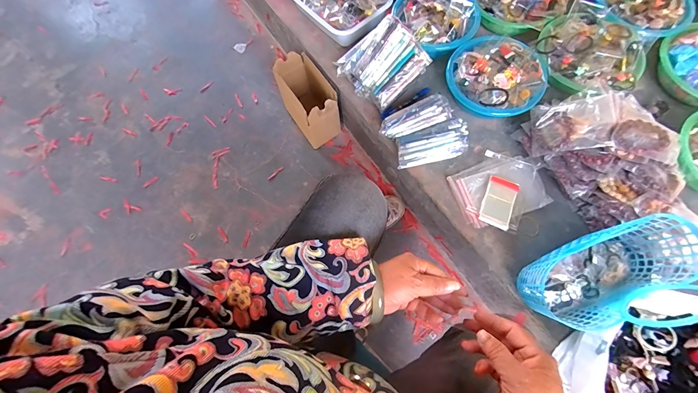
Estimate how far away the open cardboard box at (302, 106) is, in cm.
94.3
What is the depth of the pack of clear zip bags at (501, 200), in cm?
69.4
